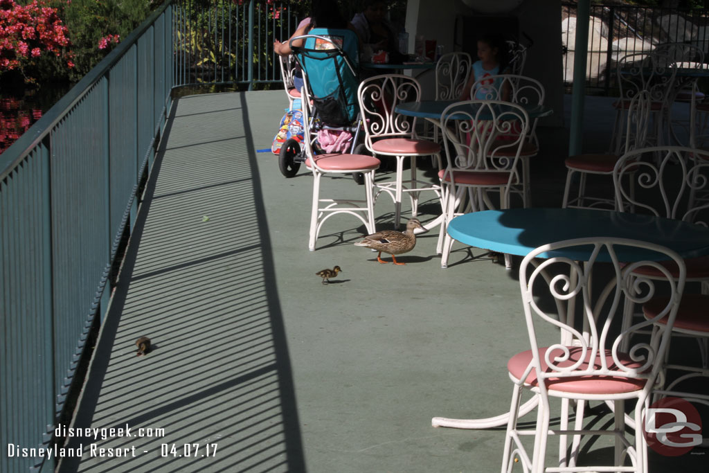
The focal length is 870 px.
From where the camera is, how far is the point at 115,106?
5965 mm

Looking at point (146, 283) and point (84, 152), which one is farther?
point (146, 283)

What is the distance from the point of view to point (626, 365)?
289 centimetres

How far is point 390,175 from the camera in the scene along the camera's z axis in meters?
9.07

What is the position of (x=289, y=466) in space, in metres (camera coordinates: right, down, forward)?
(-0.25, 0.89, 3.36)

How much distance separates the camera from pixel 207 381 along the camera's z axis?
4109mm

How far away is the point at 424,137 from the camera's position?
900 cm

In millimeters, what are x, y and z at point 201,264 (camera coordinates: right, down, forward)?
(-1041, 193, 5914)

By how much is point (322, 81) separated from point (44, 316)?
5.10 metres

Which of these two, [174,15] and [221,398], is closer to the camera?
[221,398]

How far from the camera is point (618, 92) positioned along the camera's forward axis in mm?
17969

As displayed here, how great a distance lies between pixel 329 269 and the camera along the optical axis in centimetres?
572

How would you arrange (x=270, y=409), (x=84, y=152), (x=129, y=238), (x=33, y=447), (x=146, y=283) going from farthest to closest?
(x=129, y=238) > (x=146, y=283) > (x=84, y=152) > (x=270, y=409) > (x=33, y=447)

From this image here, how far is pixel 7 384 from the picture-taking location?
8.67 feet

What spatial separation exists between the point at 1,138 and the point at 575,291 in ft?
38.9

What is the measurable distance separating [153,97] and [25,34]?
9460 mm

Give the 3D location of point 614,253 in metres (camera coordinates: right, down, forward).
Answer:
(0.81, 0.05, 2.72)

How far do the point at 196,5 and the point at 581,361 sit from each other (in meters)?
15.9

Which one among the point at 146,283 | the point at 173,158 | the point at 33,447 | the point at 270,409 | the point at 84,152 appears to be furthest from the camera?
the point at 173,158

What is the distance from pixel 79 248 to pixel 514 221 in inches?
83.6

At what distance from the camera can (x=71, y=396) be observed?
13.6 feet

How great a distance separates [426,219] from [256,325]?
2788 millimetres

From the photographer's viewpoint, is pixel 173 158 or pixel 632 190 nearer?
pixel 632 190
